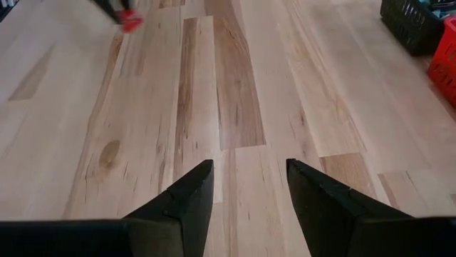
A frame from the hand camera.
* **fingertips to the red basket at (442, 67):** 240 millimetres
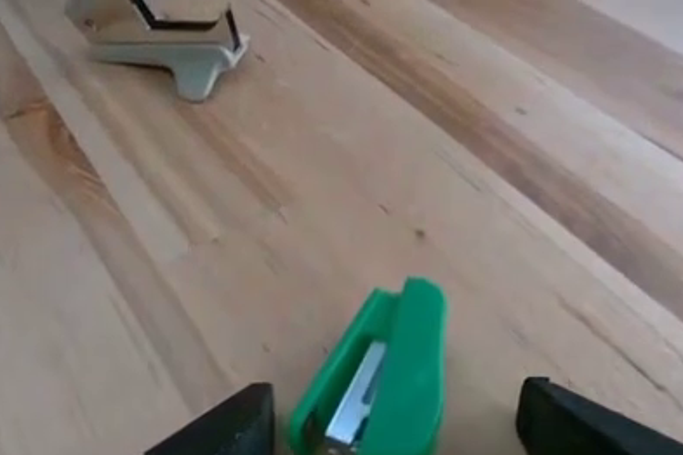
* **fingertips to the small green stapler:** 22 millimetres
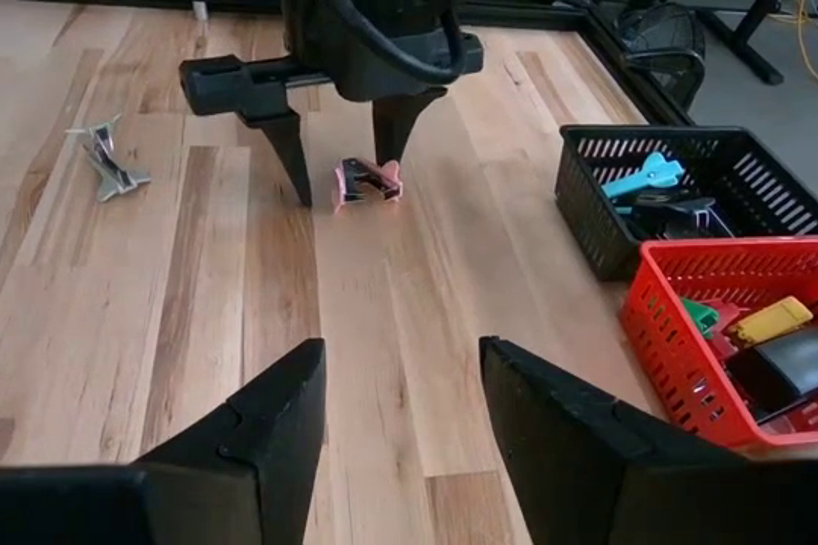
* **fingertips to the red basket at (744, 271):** 285 millimetres
